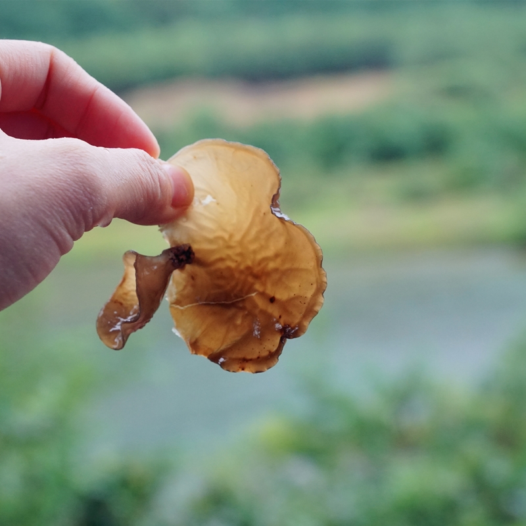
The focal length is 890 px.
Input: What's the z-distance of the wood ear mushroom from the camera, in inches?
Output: 10.7 inches
